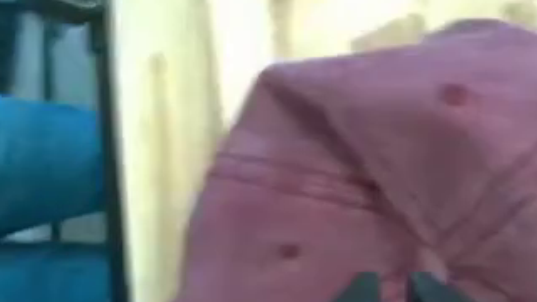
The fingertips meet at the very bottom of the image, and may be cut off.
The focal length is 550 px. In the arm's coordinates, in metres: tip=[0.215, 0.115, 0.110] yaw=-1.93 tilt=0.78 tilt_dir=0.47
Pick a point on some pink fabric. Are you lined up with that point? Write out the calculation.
Pink fabric: pixel (413, 158)
Spot straight below the gripper: (519, 284)
Error right in the picture ≈ -0.029 m
Error up in the picture ≈ 0.041 m
Picture right, in the arm's axes = (cos(yaw), sin(yaw)) = (cos(-1.93), sin(-1.93)) = (-0.352, -0.936)
Picture up, in the arm's axes = (-sin(yaw), cos(yaw)) = (0.936, -0.352)
Move = error right * picture right + error up * picture up = -0.029 * (-0.352, -0.936) + 0.041 * (0.936, -0.352) = (0.049, 0.013) m
New position = tip + move = (0.215, 0.115) + (0.049, 0.013) = (0.264, 0.128) m
Length of the move = sqrt(0.049^2 + 0.013^2) = 0.051 m
Lined up (within 0.02 m)? 0.051 >= 0.02, so no
